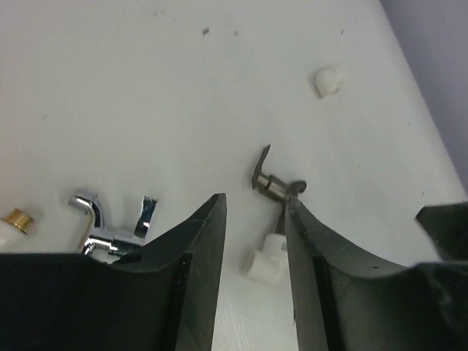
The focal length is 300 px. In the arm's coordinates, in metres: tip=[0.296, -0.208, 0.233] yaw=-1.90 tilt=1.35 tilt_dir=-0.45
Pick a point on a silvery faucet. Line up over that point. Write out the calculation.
Silvery faucet: at (118, 242)
Going straight down, the gripper lands at: (159, 259)
Gap right in the picture ≈ -0.045 m
Gap up in the picture ≈ 0.009 m
Picture right, in the arm's axes = (cos(yaw), sin(yaw)) = (cos(-1.90), sin(-1.90)) = (-0.323, -0.946)
Picture up, in the arm's axes = (-sin(yaw), cos(yaw)) = (0.946, -0.323)
Move = gap right * picture right + gap up * picture up = -0.045 * (-0.323, -0.946) + 0.009 * (0.946, -0.323) = (0.023, 0.040) m
Goal = tip + move = (0.296, -0.208) + (0.023, 0.040) = (0.319, -0.168) m
Distance to move = sqrt(0.023^2 + 0.040^2) = 0.046 m
Lined up already (within 0.02 m)? 0.046 >= 0.02, so no
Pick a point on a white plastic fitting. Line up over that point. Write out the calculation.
White plastic fitting: at (266, 266)
Going straight down, the gripper lands at: (159, 259)
Gap right in the picture ≈ 0.113 m
Gap up in the picture ≈ -0.003 m
Picture right, in the arm's axes = (cos(yaw), sin(yaw)) = (cos(-1.90), sin(-1.90)) = (-0.323, -0.946)
Picture up, in the arm's axes = (-sin(yaw), cos(yaw)) = (0.946, -0.323)
Move = gap right * picture right + gap up * picture up = 0.113 * (-0.323, -0.946) + (-0.003) * (0.946, -0.323) = (-0.039, -0.106) m
Goal = tip + move = (0.296, -0.208) + (-0.039, -0.106) = (0.257, -0.314) m
Distance to move = sqrt((-0.039)^2 + (-0.106)^2) = 0.113 m
Lined up already (within 0.02 m)? 0.113 >= 0.02, so no
